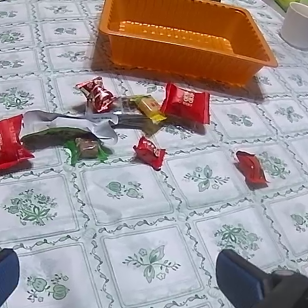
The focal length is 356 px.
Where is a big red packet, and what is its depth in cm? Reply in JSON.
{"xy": [185, 102], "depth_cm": 44.1}
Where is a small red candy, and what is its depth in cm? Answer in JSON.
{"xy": [149, 152], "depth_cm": 40.5}
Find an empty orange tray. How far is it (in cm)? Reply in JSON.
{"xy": [241, 19], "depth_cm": 61.6}
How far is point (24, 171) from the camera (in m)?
0.386
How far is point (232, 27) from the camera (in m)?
0.636
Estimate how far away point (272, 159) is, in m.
0.447
